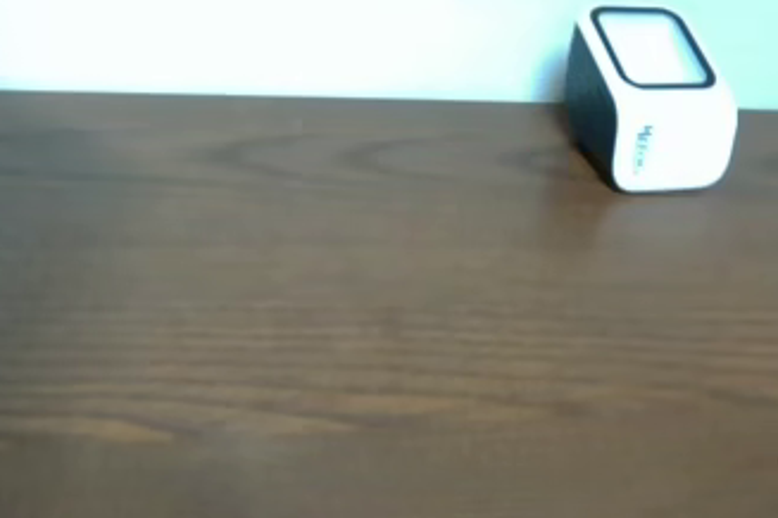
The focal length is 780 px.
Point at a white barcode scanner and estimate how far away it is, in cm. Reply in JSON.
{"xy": [653, 112], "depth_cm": 48.1}
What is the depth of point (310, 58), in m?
0.572
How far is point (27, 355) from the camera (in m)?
0.340
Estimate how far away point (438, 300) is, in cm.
40.3
